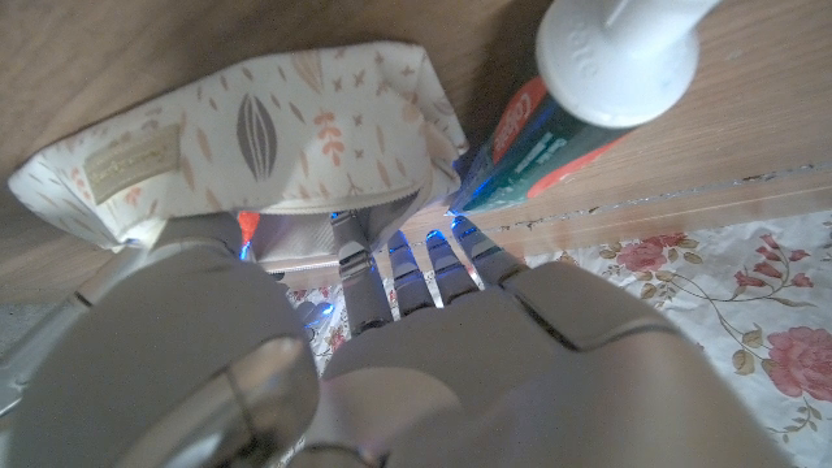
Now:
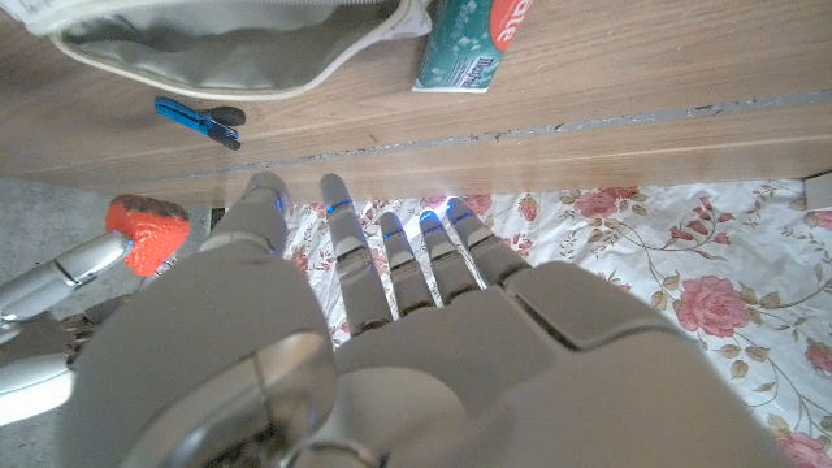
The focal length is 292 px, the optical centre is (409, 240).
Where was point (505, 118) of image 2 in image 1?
[536, 213]
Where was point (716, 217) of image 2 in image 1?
[787, 256]
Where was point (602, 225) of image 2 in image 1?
[653, 279]
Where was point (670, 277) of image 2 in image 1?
[749, 332]
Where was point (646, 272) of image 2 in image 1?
[718, 328]
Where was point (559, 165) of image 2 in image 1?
[596, 231]
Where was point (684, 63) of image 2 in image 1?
[724, 156]
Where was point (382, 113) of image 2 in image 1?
[414, 226]
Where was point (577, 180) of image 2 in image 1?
[616, 237]
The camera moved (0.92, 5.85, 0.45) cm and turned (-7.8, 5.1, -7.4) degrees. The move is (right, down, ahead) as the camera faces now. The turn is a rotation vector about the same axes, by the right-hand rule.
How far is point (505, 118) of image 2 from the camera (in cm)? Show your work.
Match in image 1: (536, 213)
Lens distortion: small, but non-square pixels can throw off triangulation
Estimated depth ≈ 27.8 cm
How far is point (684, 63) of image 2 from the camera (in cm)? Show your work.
Match in image 1: (724, 156)
Lens distortion: small, but non-square pixels can throw off triangulation
Estimated depth ≈ 19.7 cm
